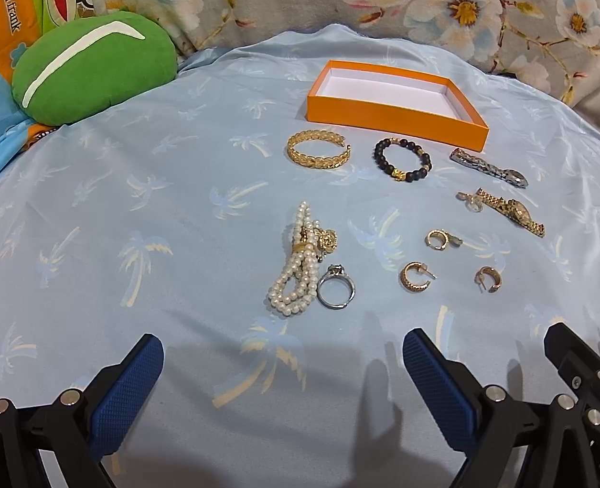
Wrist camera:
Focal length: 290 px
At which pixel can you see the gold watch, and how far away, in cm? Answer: <505, 211>, 20.3 cm
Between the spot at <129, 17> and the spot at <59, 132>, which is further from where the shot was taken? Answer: the spot at <129, 17>
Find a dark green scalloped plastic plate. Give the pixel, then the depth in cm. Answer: I can't tell, because I don't see any dark green scalloped plastic plate.
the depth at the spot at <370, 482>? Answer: 8.7 cm
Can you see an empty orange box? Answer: yes
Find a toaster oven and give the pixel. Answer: I can't answer that: there isn't a toaster oven in the photo.
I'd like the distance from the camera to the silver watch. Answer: 24.5 cm
